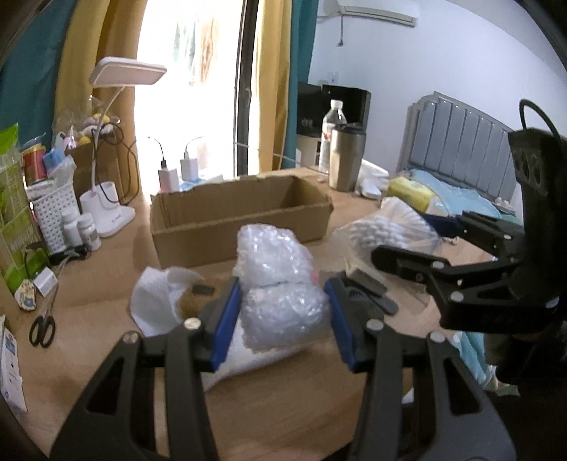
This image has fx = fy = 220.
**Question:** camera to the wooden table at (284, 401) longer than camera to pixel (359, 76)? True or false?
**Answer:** false

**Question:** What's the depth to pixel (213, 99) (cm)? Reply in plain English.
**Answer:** The distance from the camera to pixel (213, 99) is 150.0 centimetres.

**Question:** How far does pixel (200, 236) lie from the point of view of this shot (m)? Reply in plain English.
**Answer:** In camera coordinates, pixel (200, 236) has a depth of 0.253 metres.

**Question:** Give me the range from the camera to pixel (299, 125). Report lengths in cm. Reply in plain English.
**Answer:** Pixel (299, 125) is at a depth of 166.8 centimetres.

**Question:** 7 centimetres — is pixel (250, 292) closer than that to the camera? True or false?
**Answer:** false

